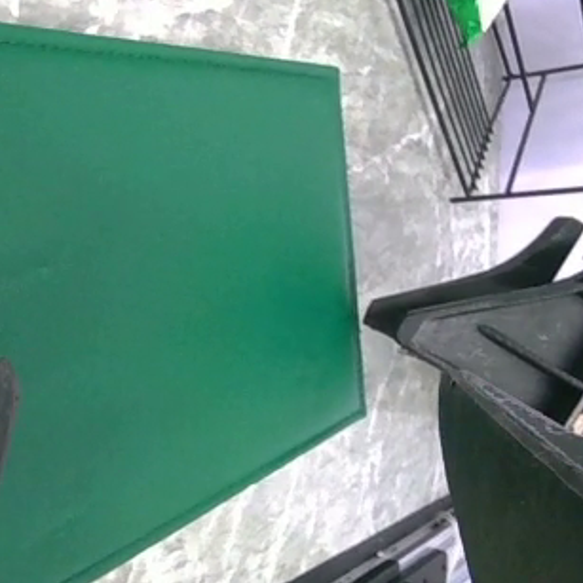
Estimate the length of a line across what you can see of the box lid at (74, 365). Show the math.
Actual size ≈ 16.7 cm
Edges: (19, 27), (108, 570)
Size in pixels = sqrt((108 - 19)^2 + (570 - 27)^2) = 550 px
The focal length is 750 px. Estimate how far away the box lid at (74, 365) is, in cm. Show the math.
Distance = focal length * actual size / size in pixels = 750 * 16.7 / 550 = 22.8 cm
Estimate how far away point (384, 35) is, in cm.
56.7
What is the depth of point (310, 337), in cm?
32.6
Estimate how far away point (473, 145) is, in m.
0.70
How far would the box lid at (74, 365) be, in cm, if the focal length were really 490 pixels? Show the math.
Distance = focal length * actual size / size in pixels = 490 * 16.7 / 550 = 14.9 cm
